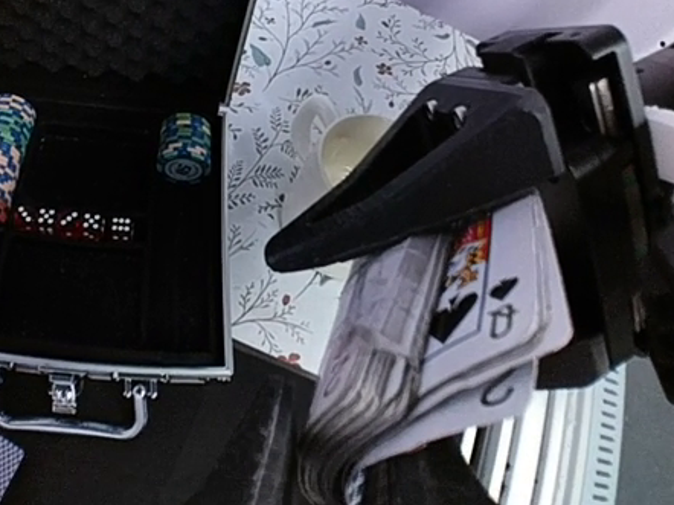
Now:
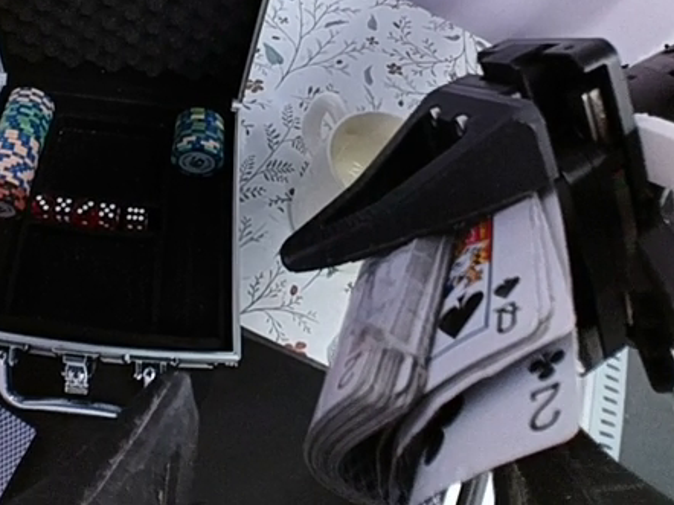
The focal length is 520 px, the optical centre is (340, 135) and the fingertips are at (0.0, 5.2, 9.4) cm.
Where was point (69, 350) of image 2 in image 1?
[55, 368]
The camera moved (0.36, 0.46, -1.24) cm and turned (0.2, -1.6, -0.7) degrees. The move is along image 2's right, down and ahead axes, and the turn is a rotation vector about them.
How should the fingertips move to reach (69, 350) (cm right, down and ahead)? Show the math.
In image 1: (55, 368)
Lens distortion: too large to triangulate
Depth by eye ≈ 26.0 cm
Right of the camera ≈ -15.9 cm
Down from the camera ≈ 12.6 cm
Offset = (right, down, depth) - fingertips = (-15.9, 12.6, 26.0) - (0.0, 5.2, 9.4) = (-15.9, 7.4, 16.6) cm
If I closed now, would that point be between the fingertips? no
